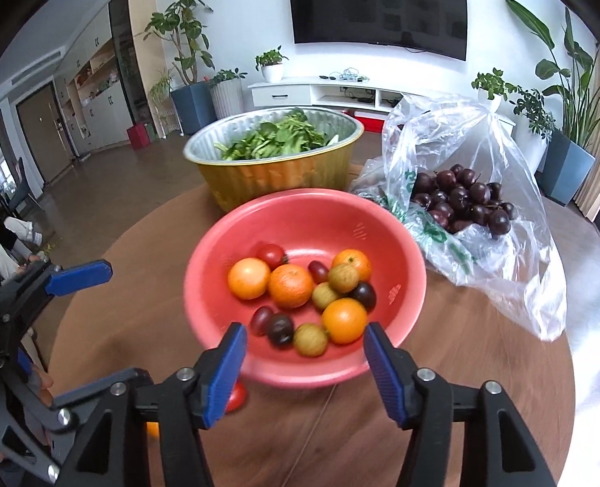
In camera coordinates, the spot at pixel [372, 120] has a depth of 165.1 cm.
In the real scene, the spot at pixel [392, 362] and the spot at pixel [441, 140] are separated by 26.1 cm, point to point.
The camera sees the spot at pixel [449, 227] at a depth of 24.1 cm.
